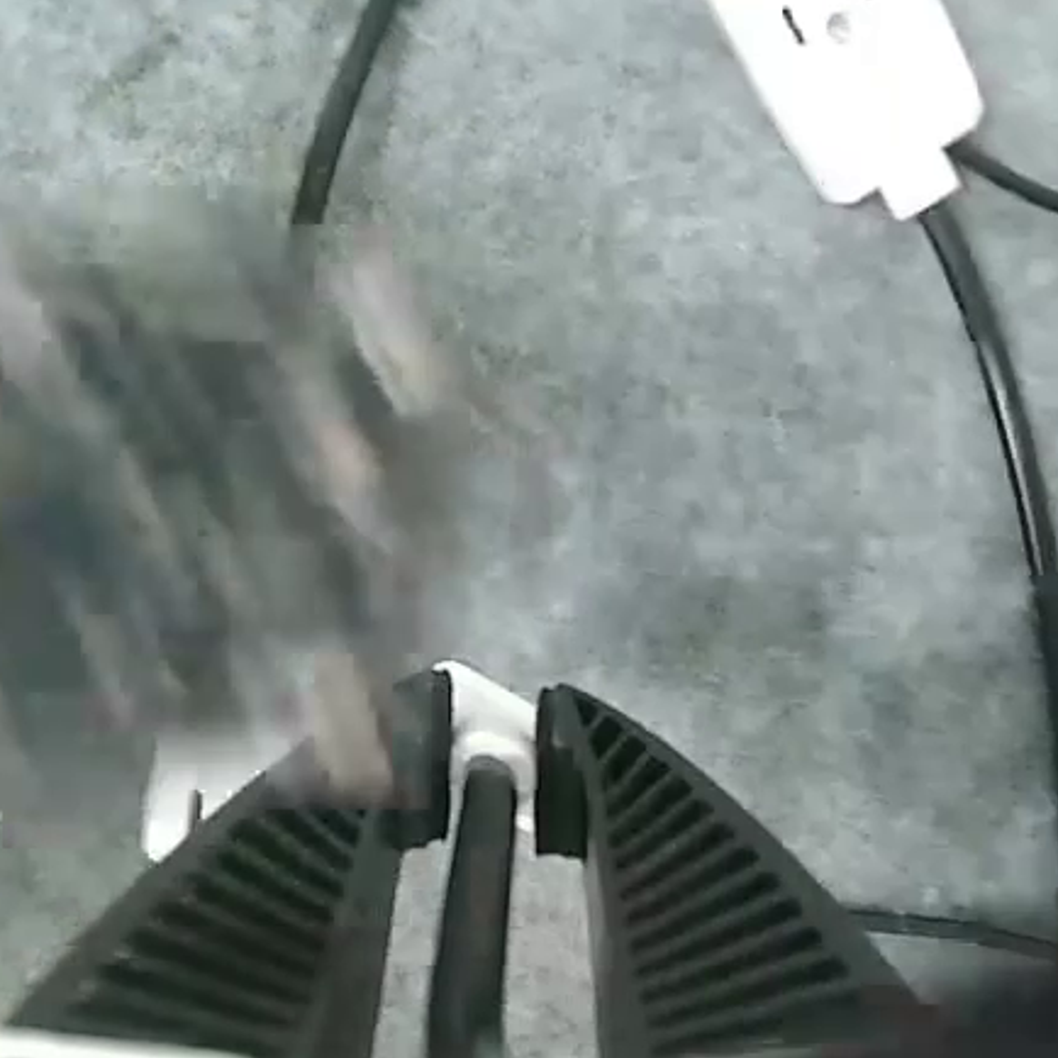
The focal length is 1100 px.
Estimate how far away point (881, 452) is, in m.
0.20
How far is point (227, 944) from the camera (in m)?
0.09
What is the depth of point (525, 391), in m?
0.20
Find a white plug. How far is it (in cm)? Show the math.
Pixel: (844, 37)
Opposite edges: (765, 105), (944, 10)
Size in the image = √((944 - 765)² + (105 - 10)²) = 203 px
Actual size ≈ 3.5 cm
Distance = focal length × actual size / size in the image = 1100 × 3.5 / 203 = 19.0 cm
